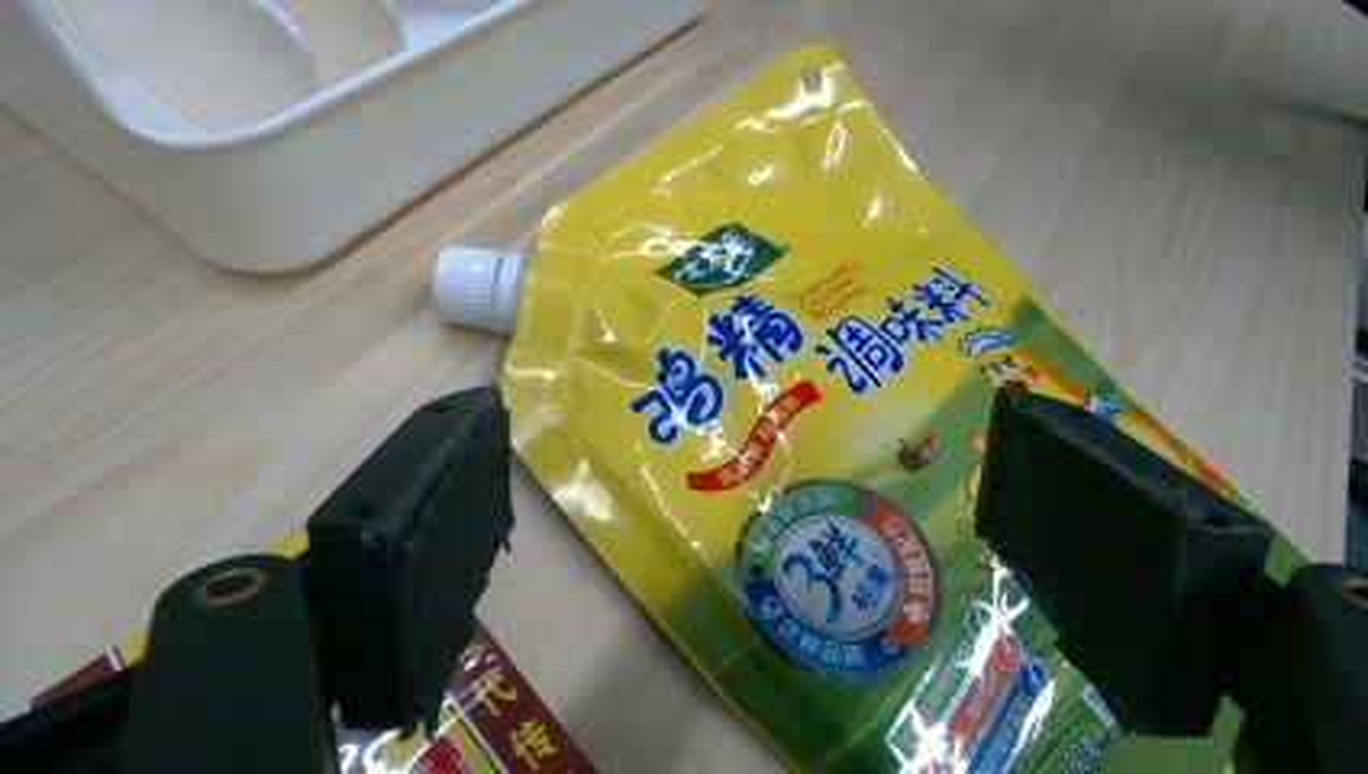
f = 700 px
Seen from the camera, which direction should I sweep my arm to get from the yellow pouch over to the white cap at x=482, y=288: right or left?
left
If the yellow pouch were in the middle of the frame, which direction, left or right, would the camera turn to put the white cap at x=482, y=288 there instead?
left
